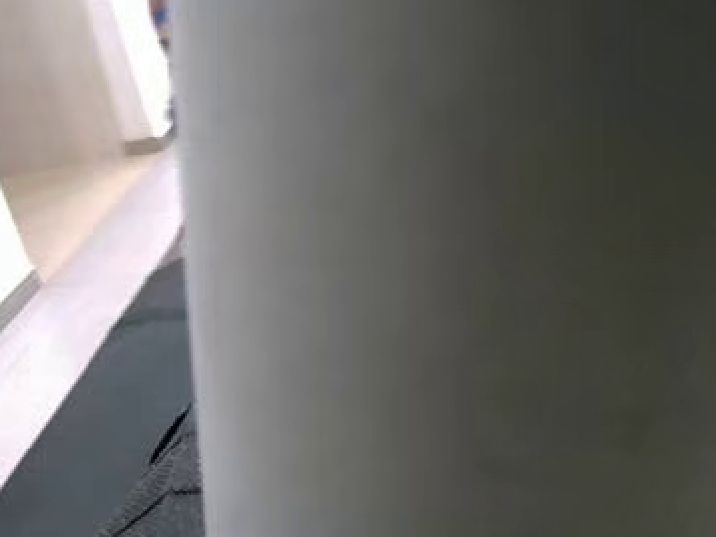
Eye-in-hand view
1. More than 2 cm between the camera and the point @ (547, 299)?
yes
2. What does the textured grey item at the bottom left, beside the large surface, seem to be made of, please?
It seems to be made of woven fabric.
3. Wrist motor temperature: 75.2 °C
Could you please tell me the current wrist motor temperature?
It is 75.2 °C.
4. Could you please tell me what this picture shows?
A plain grey surface very close to the camera blocks most of the view, with a bright, blurry indoor area visible along the left side.
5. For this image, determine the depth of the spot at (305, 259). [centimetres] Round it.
5 cm
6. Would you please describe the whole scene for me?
Most of the view is filled by a smooth, blurry grey surface that gets darker towards the right. To its left, there is a brightly lit indoor area with pale walls and a light floor, seen at a tilt. Below that are a dark grey area and part of something grey and textured with black lines.
